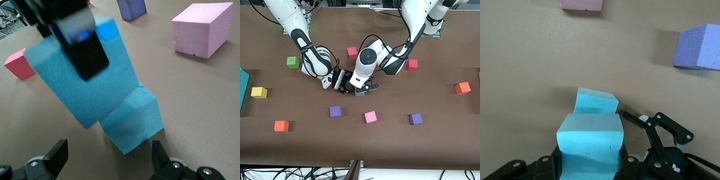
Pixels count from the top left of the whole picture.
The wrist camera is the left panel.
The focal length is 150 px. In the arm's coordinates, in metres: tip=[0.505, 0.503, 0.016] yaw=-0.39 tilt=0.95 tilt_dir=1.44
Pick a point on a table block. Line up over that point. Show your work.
Table block: pixel (132, 121)
Where the gripper would land: (111, 143)
Offset right in the picture ≈ 0.032 m
Offset up in the picture ≈ 0.010 m
Picture right, in the arm's axes = (cos(yaw), sin(yaw)) = (cos(-0.39), sin(-0.39)) = (0.925, -0.380)
Picture up, in the arm's axes = (-sin(yaw), cos(yaw)) = (0.380, 0.925)
Move = offset right × picture right + offset up × picture up = 0.032 × (0.925, -0.380) + 0.010 × (0.380, 0.925) = (0.033, -0.003) m
Target = tip + move = (0.505, 0.503) + (0.033, -0.003) = (0.538, 0.500) m
Length of the move = √(0.033² + (-0.003)²) = 0.033 m
Lined up before moving (within 0.02 m)? 0.033 ≥ 0.02, so no
